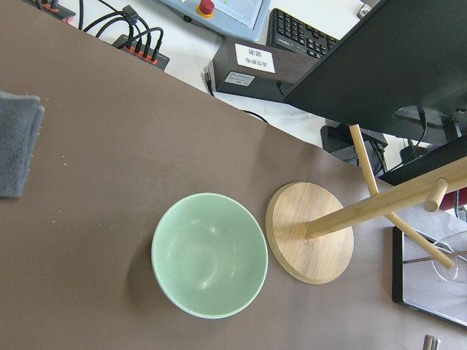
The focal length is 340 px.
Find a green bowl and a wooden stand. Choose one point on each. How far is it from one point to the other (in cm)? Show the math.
Green bowl: at (209, 251), depth ~ 40.9 cm
Wooden stand: at (309, 230), depth ~ 48.0 cm
Difference in the image plane ~ 13.7 cm
Depth difference = 48.0 - 40.9 = 7.1 cm
Total distance = sqrt(difference in the image plane**2 + depth difference**2) = sqrt(13.7**2 + 7.1**2) = 15.4 cm
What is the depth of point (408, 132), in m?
0.608
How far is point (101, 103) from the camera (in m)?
0.436
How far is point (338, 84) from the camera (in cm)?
48.5
